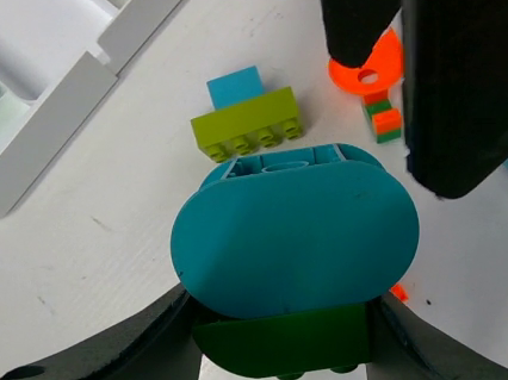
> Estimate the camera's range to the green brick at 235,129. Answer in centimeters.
27.6
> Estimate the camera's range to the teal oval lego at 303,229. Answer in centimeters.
11.6
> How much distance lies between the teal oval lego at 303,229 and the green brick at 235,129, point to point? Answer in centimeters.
17.6
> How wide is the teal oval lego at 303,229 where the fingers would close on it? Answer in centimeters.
6.1
